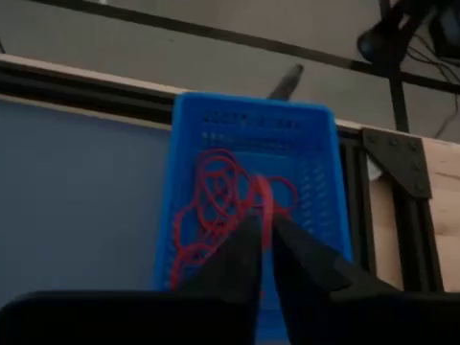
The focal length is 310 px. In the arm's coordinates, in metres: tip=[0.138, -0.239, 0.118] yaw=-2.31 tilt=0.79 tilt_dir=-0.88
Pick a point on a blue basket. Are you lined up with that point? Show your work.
Blue basket: pixel (218, 126)
Where the gripper would land if lowered vertically: (226, 273)
Offset right in the picture ≈ -0.012 m
Offset up in the picture ≈ 0.105 m
Picture right, in the arm's axes = (cos(yaw), sin(yaw)) = (cos(-2.31), sin(-2.31)) = (-0.674, -0.739)
Picture up, in the arm's axes = (-sin(yaw), cos(yaw)) = (0.739, -0.674)
Move = offset right * picture right + offset up * picture up = -0.012 * (-0.674, -0.739) + 0.105 * (0.739, -0.674) = (0.086, -0.062) m
New position = tip + move = (0.138, -0.239) + (0.086, -0.062) = (0.224, -0.301) m
Distance to move = sqrt(0.086^2 + (-0.062)^2) = 0.106 m
Lined up (within 0.02 m)? 0.106 >= 0.02, so no
